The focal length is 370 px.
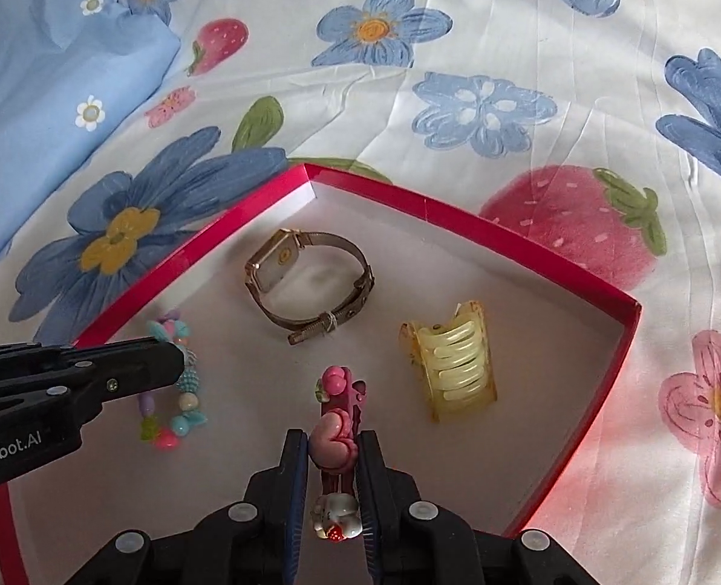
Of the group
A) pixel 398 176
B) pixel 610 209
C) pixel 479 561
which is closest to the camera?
pixel 479 561

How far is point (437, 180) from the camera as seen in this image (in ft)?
0.77

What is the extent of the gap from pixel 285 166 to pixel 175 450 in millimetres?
203

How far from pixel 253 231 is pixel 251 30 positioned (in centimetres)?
34.9

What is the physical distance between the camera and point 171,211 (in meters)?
0.26

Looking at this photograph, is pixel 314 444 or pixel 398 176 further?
pixel 398 176

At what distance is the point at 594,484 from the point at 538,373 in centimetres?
4.9

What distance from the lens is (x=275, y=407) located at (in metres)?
0.15

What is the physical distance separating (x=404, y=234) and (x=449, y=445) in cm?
11.2

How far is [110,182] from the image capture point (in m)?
0.32

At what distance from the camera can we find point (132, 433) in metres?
0.15

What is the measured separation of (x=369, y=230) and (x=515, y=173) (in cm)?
10.8

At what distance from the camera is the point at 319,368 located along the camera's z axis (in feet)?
0.51

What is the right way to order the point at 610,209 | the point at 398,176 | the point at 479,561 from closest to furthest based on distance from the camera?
1. the point at 479,561
2. the point at 610,209
3. the point at 398,176

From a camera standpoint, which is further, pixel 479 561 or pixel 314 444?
pixel 314 444

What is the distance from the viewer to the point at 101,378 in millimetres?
109

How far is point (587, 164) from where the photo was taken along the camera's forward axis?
203mm

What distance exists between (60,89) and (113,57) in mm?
87

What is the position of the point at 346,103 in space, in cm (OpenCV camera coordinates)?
(-0.9, -16.2, 28.7)

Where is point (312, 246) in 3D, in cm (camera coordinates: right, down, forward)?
(-2.6, -2.6, 20.6)

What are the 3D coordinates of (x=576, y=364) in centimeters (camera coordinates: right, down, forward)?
(8.7, 2.5, 12.9)

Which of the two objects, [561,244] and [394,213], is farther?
[394,213]

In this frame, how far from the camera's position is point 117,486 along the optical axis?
12.8cm
